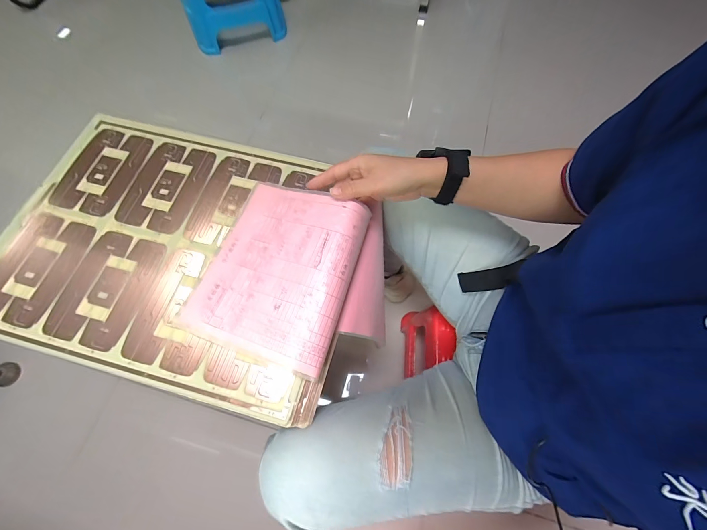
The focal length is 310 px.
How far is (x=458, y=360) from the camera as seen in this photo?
0.479 meters

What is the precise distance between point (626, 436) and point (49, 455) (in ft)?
3.525

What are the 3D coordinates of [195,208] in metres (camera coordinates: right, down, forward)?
(-0.220, -0.078, 0.434)

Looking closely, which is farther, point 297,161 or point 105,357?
point 297,161

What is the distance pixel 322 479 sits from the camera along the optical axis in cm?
32.0

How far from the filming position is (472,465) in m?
0.369

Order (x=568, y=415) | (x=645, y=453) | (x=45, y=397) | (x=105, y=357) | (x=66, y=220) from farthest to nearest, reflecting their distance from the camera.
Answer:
1. (x=45, y=397)
2. (x=66, y=220)
3. (x=105, y=357)
4. (x=568, y=415)
5. (x=645, y=453)

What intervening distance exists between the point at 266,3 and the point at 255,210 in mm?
1144

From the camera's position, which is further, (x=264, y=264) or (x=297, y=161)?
(x=297, y=161)

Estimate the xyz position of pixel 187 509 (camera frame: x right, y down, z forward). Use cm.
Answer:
(-41.8, 61.4, 78.4)

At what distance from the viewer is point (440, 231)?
481 millimetres

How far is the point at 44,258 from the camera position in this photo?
402mm

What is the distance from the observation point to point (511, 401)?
358 mm

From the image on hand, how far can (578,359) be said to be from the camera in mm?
231

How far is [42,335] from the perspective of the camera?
36.4cm

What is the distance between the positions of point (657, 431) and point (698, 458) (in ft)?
0.063

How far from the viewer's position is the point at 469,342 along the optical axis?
41.8cm

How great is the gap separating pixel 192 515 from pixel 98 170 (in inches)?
32.78

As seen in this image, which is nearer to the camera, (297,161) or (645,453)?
(645,453)

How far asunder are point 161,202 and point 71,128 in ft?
4.137

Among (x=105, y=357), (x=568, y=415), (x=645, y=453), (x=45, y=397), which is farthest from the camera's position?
(x=45, y=397)

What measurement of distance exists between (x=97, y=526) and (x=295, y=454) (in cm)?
73.3

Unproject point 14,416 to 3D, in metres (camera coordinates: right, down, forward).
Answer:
(-0.803, 0.358, 0.739)
